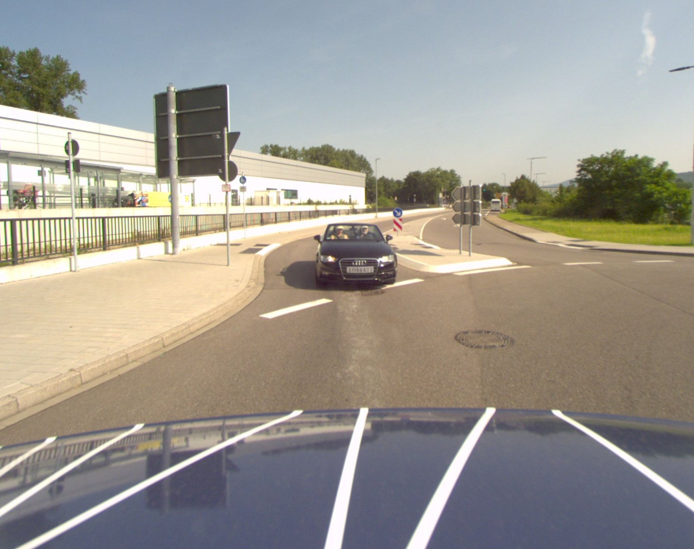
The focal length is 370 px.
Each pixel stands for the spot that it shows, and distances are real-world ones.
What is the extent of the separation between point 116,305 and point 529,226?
3240 cm

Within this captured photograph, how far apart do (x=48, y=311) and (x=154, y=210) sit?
21646 millimetres

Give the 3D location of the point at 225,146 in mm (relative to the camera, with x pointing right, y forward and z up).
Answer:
(-3227, 9793, 3417)

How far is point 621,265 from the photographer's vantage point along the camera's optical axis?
40.6ft

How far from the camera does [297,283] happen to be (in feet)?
30.5

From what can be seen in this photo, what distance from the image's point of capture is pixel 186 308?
6.73 metres

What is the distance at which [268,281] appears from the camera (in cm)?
951

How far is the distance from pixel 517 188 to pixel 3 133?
208 ft

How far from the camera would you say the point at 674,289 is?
8.25 metres

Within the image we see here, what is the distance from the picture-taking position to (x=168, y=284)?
8.77 meters

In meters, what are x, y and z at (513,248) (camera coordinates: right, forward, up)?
(8.24, 18.11, 1.30)

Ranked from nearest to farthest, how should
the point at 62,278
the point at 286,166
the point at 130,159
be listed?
the point at 62,278 < the point at 130,159 < the point at 286,166

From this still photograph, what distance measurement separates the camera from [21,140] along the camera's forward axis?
25.6 meters

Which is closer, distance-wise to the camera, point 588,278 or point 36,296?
point 36,296

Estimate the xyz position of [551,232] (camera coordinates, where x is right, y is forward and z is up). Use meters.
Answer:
(14.45, 25.63, 2.99)

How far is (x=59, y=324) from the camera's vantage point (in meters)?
5.82

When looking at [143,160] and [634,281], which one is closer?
[634,281]

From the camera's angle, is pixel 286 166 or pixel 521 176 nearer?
pixel 286 166

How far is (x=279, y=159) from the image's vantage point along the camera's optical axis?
2022 inches

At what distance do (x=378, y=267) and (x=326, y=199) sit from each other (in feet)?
168

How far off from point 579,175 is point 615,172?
457cm

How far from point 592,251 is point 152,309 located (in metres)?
17.6

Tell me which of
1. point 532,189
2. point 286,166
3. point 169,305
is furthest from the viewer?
point 532,189
